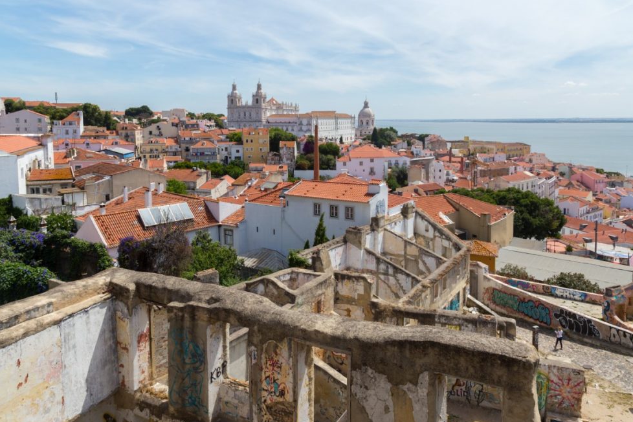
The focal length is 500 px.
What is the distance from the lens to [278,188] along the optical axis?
32113 millimetres

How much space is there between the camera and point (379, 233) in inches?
867

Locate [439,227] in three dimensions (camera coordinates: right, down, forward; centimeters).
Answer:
(604, 81, 2459)

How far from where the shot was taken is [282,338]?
7.15m

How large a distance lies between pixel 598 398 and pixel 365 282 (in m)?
7.24

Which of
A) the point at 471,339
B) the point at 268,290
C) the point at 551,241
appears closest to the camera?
the point at 471,339

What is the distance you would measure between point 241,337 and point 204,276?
2.08 metres

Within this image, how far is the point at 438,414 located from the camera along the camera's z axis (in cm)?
620

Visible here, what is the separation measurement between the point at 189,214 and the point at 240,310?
71.3 feet

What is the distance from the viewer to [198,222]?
28.6 m

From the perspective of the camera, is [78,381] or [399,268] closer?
[78,381]

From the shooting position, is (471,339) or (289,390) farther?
(289,390)

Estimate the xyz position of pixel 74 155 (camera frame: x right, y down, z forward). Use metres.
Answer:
(-27.58, -6.29, 57.21)

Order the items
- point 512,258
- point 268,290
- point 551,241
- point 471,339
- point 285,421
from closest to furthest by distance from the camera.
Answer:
1. point 471,339
2. point 285,421
3. point 268,290
4. point 512,258
5. point 551,241

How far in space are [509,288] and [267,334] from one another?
17.0m

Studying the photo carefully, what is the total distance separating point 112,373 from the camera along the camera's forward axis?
30.0 feet

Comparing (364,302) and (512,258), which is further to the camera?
(512,258)

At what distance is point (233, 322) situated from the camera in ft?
24.8

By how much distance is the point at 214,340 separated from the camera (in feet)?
26.4

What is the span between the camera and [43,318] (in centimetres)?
793

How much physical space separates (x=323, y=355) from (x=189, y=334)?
5637 millimetres

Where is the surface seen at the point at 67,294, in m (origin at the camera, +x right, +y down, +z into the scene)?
(-4.26, 1.43, 8.61)

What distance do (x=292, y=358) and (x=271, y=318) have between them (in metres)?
0.64
